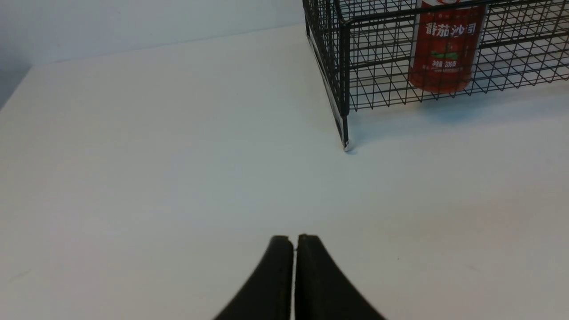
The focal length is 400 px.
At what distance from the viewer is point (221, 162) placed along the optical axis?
14.54 inches

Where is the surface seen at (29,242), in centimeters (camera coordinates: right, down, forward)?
(-20.5, 6.2, 32.1)

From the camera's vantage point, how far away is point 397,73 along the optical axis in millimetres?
415

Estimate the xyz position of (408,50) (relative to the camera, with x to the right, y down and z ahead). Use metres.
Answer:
(0.143, -0.134, 0.471)

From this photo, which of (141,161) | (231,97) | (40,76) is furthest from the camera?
(40,76)

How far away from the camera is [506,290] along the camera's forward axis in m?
0.253

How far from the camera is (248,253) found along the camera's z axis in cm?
29.4

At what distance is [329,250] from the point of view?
0.943 feet

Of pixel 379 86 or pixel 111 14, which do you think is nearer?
pixel 379 86

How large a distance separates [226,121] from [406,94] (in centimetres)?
18.1

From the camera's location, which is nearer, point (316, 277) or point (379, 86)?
point (316, 277)

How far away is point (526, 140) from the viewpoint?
34.9cm

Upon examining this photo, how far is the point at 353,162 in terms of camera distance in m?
0.351

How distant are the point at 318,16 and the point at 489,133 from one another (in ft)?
0.673

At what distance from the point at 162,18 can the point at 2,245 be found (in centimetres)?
34.0

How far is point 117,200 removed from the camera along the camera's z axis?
1.138ft

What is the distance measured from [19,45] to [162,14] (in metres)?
0.191

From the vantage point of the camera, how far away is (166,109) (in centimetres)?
44.2

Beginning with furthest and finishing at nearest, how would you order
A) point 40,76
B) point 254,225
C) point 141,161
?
point 40,76 > point 141,161 > point 254,225

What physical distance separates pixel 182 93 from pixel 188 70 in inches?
2.01

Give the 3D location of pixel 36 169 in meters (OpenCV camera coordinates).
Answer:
(-0.241, 0.004, 0.388)

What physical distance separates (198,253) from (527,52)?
1.345 ft
